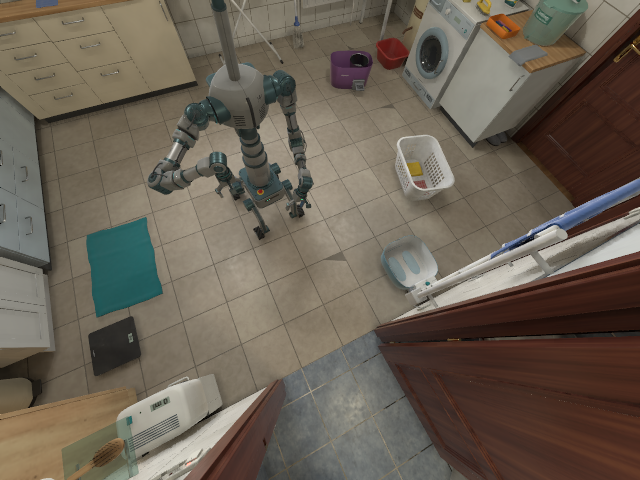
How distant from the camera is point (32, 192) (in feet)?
6.596

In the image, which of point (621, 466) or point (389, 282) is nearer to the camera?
point (621, 466)

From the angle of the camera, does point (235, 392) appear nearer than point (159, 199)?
Yes

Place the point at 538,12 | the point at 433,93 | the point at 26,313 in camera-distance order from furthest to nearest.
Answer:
the point at 433,93
the point at 538,12
the point at 26,313

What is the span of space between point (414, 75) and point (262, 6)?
6.048ft

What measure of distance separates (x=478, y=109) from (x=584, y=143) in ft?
3.137

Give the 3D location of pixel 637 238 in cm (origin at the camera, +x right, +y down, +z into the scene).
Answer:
(75.6, -0.4, 61.4)

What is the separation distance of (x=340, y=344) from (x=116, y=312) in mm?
1661

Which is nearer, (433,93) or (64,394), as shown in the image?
(64,394)

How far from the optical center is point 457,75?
2469mm

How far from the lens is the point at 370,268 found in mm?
2135

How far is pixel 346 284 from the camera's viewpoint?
6.798 ft

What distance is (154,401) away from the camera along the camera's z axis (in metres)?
1.249

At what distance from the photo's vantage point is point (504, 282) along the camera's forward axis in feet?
3.265

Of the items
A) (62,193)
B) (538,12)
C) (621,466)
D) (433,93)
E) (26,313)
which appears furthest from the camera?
(433,93)

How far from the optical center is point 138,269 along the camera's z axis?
6.609 ft

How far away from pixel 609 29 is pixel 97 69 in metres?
4.066

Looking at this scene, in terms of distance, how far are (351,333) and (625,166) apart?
2619mm

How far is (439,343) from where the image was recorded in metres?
1.073

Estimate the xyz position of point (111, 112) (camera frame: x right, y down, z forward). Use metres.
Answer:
(-2.101, -1.285, 2.600)

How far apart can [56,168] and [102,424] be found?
223.8 centimetres

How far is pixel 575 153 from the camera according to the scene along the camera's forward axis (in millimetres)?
2389

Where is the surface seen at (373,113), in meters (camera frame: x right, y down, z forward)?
(0.582, -1.376, 2.807)
